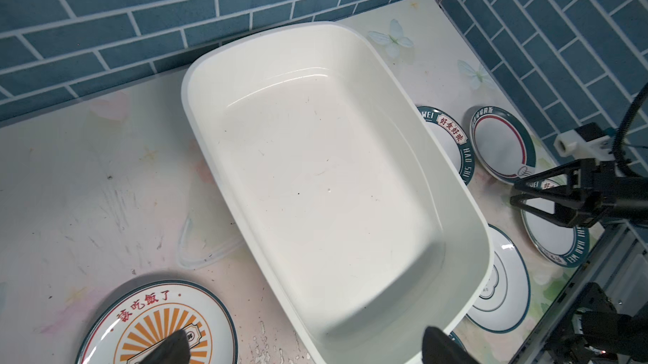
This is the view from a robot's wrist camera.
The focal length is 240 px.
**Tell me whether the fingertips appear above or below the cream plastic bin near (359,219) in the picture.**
Below.

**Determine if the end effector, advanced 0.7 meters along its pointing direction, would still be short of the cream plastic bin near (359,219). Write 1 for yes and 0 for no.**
0

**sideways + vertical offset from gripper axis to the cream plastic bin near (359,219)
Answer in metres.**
Right 0.099 meters, then down 0.121 meters.

